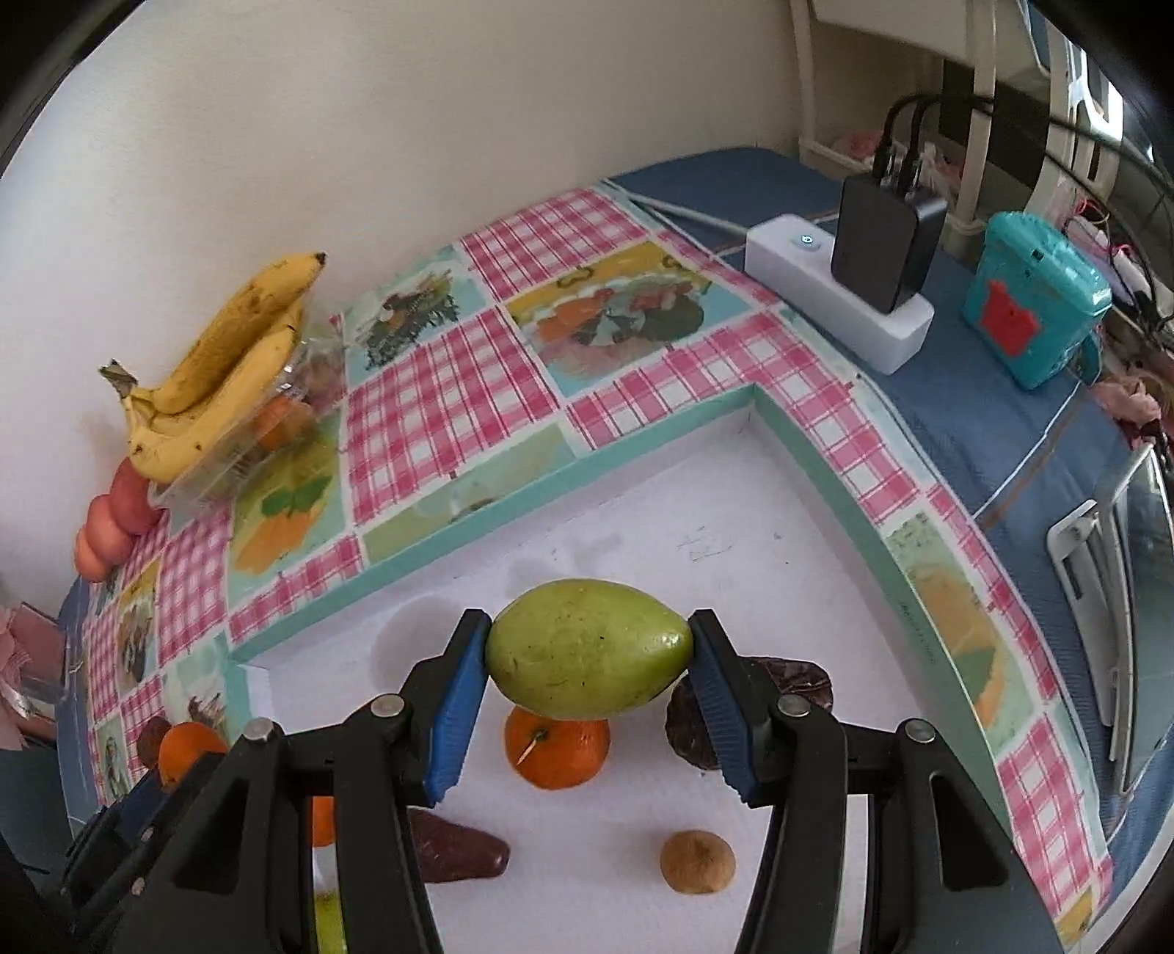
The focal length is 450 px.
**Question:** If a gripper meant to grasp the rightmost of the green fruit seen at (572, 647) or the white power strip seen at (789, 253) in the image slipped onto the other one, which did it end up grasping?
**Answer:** the green fruit

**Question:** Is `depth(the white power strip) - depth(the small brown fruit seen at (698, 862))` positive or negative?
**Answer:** positive

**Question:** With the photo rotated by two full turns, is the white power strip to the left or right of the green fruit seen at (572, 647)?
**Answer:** right

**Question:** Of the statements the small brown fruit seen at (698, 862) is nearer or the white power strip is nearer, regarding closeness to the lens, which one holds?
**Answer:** the small brown fruit is nearer

